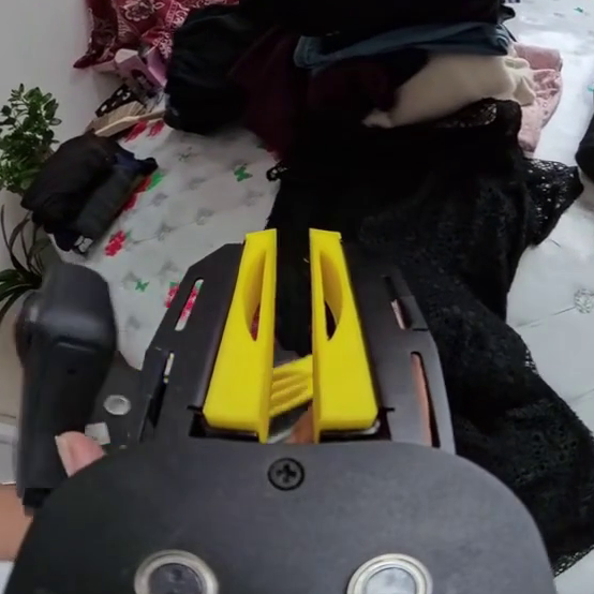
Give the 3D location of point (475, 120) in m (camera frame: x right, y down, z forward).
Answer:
(0.313, -0.281, 0.398)

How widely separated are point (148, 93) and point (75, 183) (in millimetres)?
707

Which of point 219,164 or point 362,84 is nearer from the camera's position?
point 362,84

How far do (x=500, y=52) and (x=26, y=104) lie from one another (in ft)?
4.55

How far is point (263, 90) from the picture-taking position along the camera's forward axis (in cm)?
52.0

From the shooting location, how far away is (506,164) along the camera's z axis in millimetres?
390

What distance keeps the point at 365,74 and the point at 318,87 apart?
9.1 centimetres

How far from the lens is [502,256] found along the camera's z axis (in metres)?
0.36

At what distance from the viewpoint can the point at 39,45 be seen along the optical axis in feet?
2.43

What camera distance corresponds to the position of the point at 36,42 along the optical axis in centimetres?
72.4

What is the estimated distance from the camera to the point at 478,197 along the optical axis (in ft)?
1.32

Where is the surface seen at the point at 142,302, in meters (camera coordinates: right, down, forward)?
(-0.347, 0.023, 0.621)

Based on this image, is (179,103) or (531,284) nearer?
(531,284)

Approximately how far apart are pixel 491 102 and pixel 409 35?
174 mm

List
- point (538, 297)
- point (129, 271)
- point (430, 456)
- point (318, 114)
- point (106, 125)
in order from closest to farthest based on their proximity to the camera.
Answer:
point (430, 456) < point (538, 297) < point (318, 114) < point (129, 271) < point (106, 125)

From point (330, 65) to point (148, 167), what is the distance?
0.66m

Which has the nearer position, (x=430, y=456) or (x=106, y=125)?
(x=430, y=456)

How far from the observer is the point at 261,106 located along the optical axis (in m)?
0.54

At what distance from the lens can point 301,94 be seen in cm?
48.7

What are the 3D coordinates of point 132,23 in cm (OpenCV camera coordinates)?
(-72.5, -118.0, 81.4)

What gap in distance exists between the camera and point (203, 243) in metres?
0.61

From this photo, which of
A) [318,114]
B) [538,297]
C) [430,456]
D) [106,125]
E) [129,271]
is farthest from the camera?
[106,125]

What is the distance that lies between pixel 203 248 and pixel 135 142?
715mm
